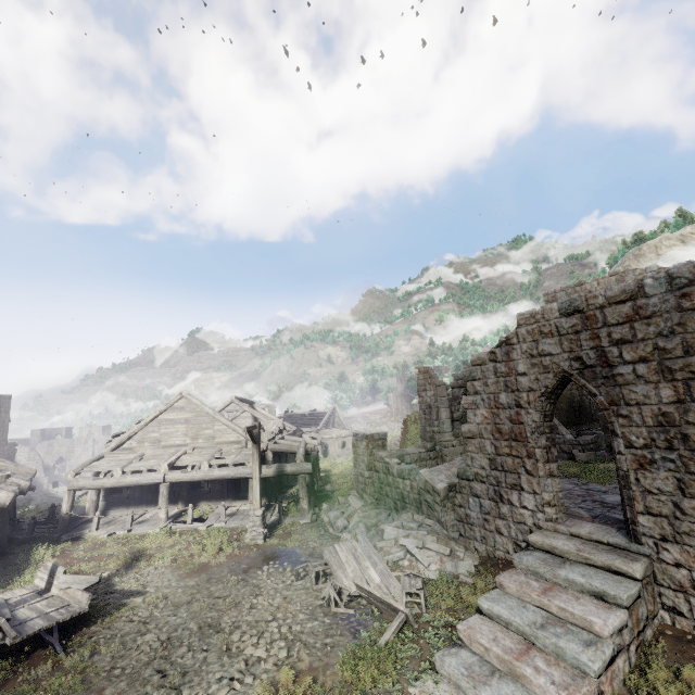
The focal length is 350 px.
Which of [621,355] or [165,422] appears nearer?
[621,355]

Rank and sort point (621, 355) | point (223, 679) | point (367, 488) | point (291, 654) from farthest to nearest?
point (367, 488) > point (621, 355) > point (291, 654) > point (223, 679)

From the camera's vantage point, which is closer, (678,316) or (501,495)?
(678,316)

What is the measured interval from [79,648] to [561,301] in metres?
14.8

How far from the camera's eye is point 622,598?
679cm

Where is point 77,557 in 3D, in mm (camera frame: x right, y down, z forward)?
(-10696, 8329, 13773)

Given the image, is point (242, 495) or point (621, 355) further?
point (242, 495)

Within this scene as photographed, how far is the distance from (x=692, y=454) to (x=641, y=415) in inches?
42.1

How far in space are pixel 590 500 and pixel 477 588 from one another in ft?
16.6

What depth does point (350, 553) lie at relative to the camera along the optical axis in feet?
35.4

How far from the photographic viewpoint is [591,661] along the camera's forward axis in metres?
5.94

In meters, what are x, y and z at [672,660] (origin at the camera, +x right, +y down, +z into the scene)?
(6.10, 5.87, 6.52)

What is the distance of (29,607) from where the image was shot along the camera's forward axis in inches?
356

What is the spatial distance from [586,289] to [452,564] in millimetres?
25009

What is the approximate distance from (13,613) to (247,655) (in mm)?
6343

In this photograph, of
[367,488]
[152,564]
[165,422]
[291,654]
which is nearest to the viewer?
[291,654]

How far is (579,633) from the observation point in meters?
6.59

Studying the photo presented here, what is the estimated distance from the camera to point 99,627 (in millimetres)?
9070

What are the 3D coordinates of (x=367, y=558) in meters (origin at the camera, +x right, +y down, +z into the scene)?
(0.61, 6.42, 10.57)

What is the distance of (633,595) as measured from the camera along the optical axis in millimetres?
6945

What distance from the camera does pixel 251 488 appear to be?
16.8 meters

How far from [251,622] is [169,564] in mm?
5459

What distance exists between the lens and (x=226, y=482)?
1895cm
